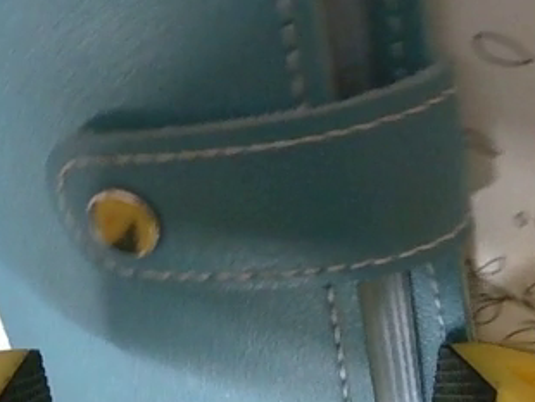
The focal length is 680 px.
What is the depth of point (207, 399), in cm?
9.9
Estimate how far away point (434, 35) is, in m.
0.08
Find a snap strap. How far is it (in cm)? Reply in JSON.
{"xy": [346, 188], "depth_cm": 7.1}
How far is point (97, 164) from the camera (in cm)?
8.3
